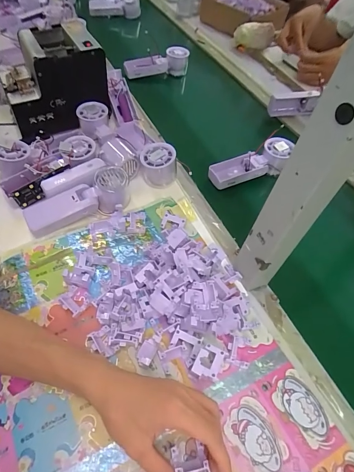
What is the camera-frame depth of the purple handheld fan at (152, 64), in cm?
82.3
